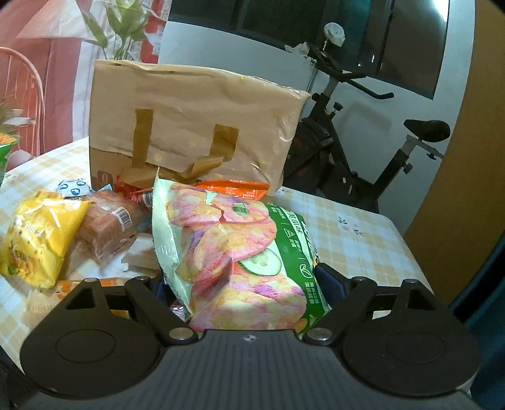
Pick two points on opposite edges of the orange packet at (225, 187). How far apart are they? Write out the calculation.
Actual size ≈ 6.7 cm
Edge pixels: (196, 184), (266, 192)
Size in pixels = √((266 − 196)² + (192 − 184)²) = 70 px
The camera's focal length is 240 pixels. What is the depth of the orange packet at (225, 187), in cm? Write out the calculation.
Depth = focal length × actual size ÷ size in pixels = 240 × 6.7 ÷ 70 = 23.0 cm
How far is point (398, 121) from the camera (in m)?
1.064
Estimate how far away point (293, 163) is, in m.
1.430
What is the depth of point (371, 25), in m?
1.170
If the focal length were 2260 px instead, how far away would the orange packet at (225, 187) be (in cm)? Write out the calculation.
Depth = focal length × actual size ÷ size in pixels = 2260 × 6.7 ÷ 70 = 216.3 cm
